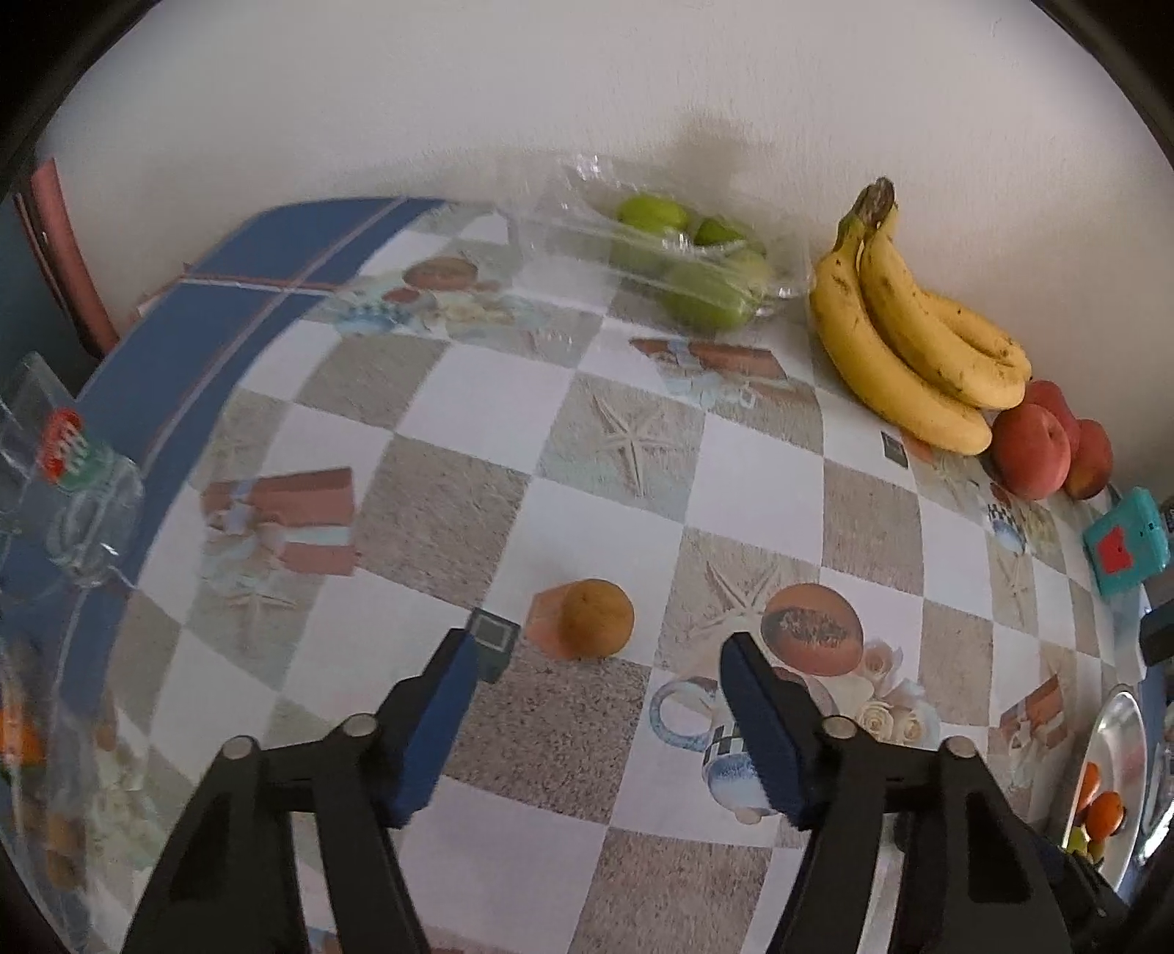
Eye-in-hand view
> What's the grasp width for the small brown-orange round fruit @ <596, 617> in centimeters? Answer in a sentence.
The small brown-orange round fruit @ <596, 617> has a width of 2.4 cm.
